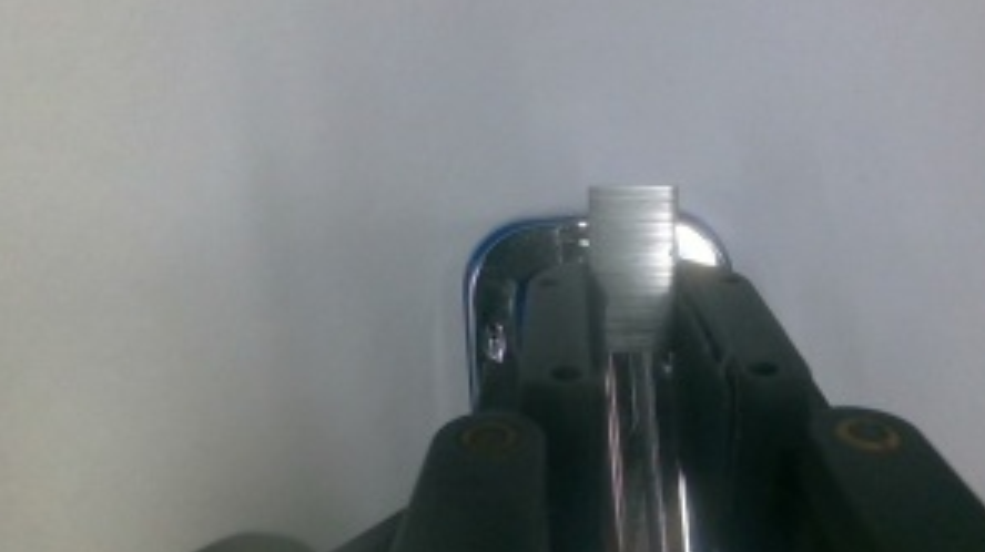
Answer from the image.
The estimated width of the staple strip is 1.1 centimeters.
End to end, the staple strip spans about 2.3 centimeters.
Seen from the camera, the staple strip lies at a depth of 9.9 centimeters.
